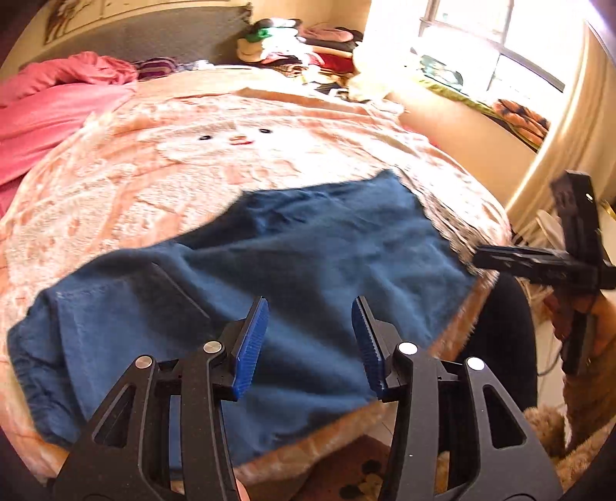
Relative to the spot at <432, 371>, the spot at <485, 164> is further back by 1.174 m.
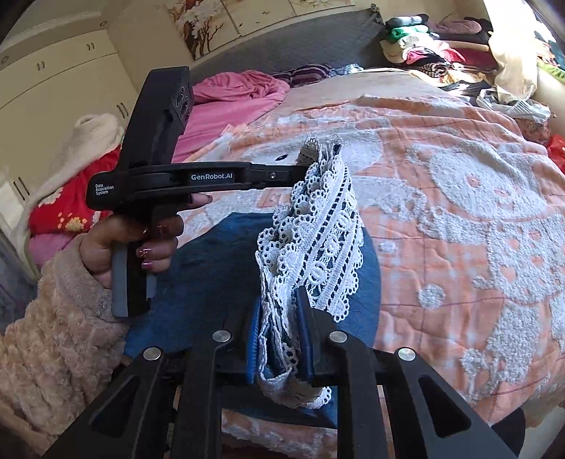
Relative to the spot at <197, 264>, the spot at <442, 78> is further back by 0.692 m.
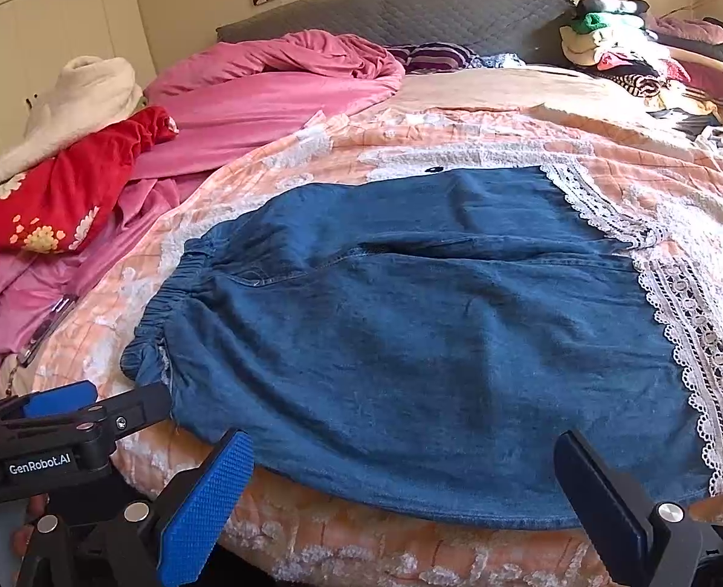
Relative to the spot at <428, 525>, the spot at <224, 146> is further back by 0.542 m.
